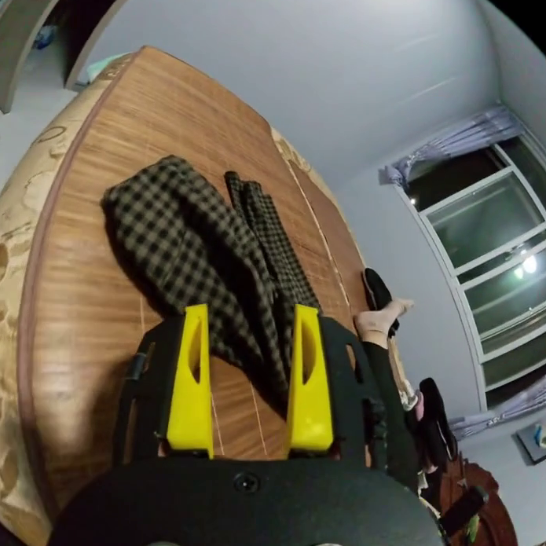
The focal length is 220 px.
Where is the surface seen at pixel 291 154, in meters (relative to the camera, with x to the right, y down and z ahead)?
(0.144, -0.827, 1.451)

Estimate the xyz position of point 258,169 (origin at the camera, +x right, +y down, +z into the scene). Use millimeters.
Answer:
(-45, -388, 789)

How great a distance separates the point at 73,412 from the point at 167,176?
0.959 ft

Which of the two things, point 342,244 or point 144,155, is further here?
point 342,244

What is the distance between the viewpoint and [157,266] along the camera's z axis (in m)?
0.230

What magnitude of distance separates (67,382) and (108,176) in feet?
0.948

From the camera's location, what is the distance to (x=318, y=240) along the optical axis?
0.929 m

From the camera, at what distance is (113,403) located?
15.2 cm

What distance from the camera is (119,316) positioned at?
0.201 m

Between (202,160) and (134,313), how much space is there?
42.8 centimetres

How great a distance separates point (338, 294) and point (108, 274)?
0.765 m

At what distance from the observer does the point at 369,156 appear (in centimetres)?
262.5

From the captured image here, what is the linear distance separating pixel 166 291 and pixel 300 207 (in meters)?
0.823

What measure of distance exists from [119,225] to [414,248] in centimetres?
288.0

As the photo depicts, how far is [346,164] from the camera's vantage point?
2.689m

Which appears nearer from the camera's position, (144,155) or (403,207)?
(144,155)

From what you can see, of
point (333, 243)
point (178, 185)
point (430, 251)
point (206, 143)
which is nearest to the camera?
point (178, 185)

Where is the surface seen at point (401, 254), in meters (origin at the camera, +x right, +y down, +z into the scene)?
(1.532, -0.260, 2.449)

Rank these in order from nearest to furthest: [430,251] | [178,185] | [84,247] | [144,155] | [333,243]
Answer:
[84,247], [178,185], [144,155], [333,243], [430,251]

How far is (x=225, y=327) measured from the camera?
28.4 centimetres

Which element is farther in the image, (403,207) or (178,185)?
(403,207)

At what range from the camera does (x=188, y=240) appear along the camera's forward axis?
0.887 ft

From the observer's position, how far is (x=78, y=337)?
15.4cm
